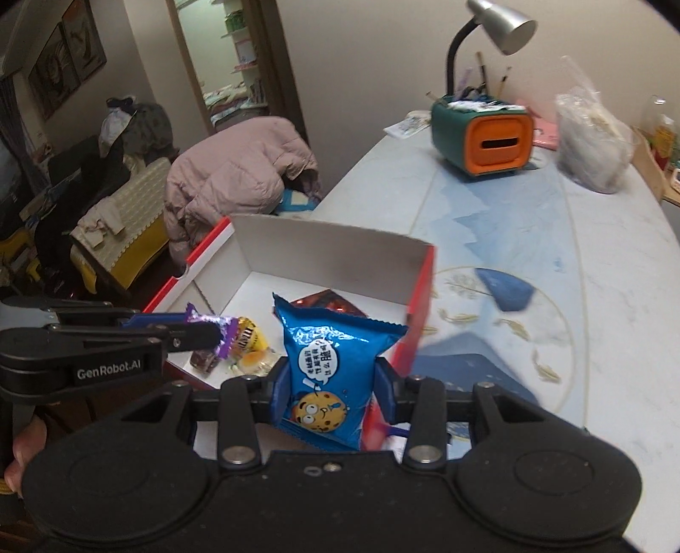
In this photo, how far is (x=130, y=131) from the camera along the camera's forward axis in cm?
137.3

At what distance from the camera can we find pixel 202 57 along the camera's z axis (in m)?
2.602

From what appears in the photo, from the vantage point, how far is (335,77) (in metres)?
0.985

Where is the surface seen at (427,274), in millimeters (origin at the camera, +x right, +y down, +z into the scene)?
(87, -14, 284)

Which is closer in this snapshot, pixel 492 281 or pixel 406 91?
pixel 492 281

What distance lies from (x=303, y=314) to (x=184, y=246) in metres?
1.087

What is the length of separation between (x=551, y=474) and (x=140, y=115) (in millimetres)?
2045

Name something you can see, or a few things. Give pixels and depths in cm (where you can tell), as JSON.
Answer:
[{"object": "purple packet", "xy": [227, 334]}, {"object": "blue cookie packet", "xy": [327, 365], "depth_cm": 13.1}]

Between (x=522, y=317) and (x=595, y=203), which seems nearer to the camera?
(x=522, y=317)

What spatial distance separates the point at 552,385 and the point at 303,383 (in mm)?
307

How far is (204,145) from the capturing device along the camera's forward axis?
0.933 meters

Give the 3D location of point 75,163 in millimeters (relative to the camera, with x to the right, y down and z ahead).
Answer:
(-1993, -967, 1683)

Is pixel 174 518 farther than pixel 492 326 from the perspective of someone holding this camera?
No

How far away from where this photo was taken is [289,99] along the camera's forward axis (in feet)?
7.837

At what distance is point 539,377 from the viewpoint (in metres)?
0.291

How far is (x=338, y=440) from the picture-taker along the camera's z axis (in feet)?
0.413

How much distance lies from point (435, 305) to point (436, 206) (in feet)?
0.718

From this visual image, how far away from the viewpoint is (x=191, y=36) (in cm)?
225.9
